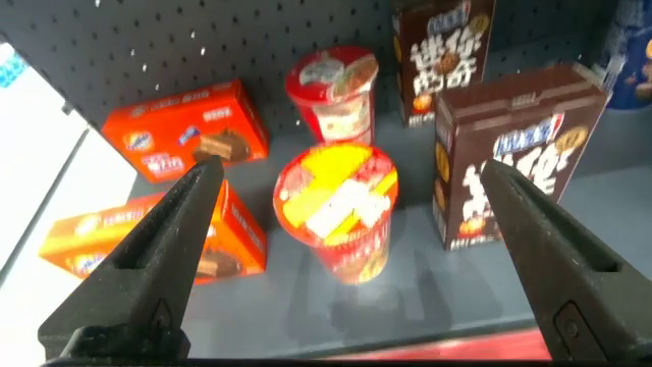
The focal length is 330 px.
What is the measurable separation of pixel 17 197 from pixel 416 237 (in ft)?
8.812

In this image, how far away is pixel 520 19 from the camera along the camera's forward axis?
378 millimetres

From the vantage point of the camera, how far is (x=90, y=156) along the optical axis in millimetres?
2479

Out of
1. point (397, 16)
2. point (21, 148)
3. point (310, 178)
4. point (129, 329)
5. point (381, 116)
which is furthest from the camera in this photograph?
point (21, 148)

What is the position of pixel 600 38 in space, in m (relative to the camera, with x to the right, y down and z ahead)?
(0.335, -0.179, 0.400)

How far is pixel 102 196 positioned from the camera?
222.8 cm

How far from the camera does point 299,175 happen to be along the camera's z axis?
0.265 m

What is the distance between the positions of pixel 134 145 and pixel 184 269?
0.402m

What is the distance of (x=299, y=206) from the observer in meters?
0.245

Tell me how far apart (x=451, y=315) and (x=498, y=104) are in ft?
0.566

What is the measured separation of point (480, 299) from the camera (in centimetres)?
27.8

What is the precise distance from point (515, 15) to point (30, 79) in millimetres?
2956

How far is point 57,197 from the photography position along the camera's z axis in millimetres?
2286

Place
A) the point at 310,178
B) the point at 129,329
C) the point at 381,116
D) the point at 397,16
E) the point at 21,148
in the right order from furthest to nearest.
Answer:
the point at 21,148 > the point at 381,116 > the point at 397,16 > the point at 310,178 > the point at 129,329

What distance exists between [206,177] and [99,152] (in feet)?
9.539

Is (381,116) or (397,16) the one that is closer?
(397,16)

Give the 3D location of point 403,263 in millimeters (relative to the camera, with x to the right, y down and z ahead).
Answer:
(75, 73, 314)

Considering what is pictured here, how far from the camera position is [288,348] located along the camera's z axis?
28.9cm

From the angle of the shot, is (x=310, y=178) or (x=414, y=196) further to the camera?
(x=414, y=196)

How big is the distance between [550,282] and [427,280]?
226 mm

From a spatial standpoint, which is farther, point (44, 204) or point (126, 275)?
point (44, 204)

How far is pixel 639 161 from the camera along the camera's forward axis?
1.075ft

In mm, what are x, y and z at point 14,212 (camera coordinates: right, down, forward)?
(-1923, 165, 2056)
